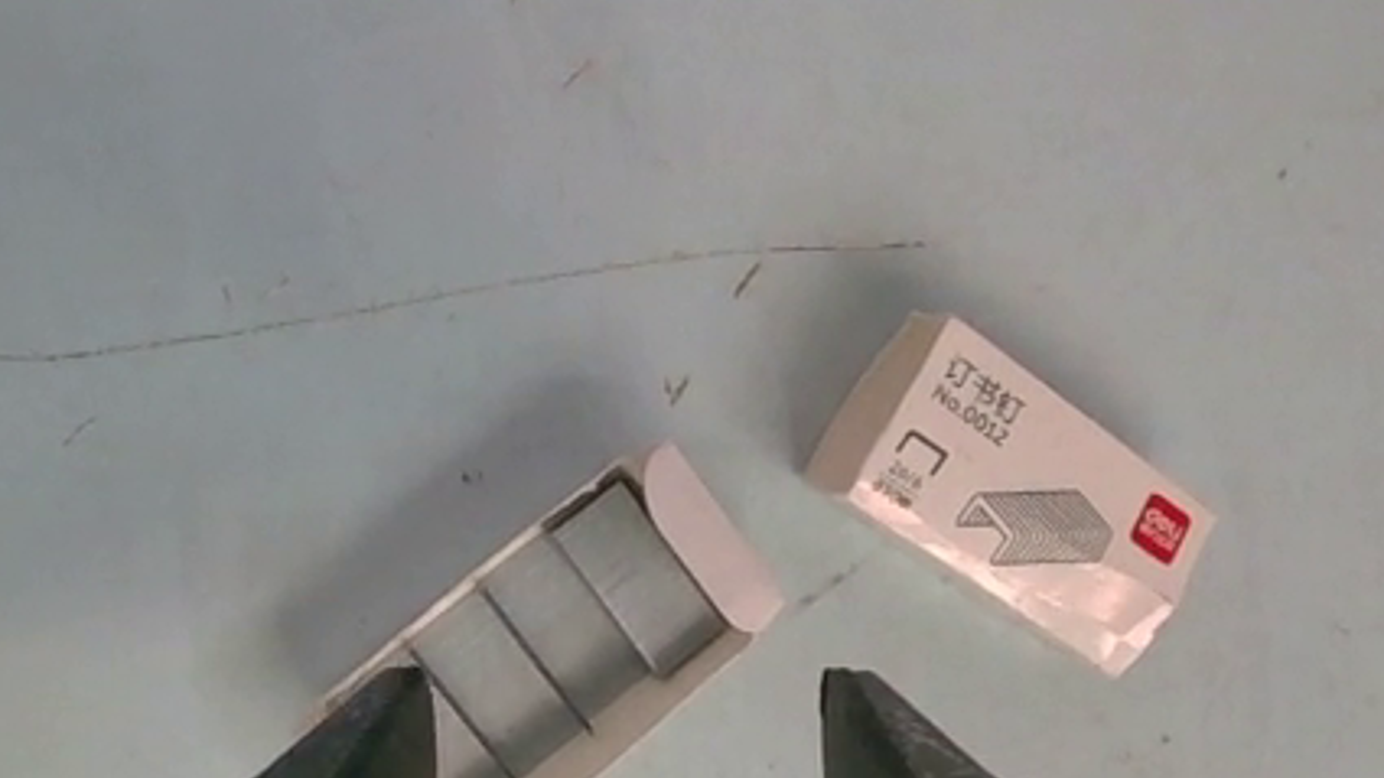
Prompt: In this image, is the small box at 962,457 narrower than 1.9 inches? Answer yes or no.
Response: Yes.

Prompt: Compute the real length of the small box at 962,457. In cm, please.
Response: 5.7 centimetres or so.

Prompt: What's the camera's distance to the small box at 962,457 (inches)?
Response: 7.7 inches or so.

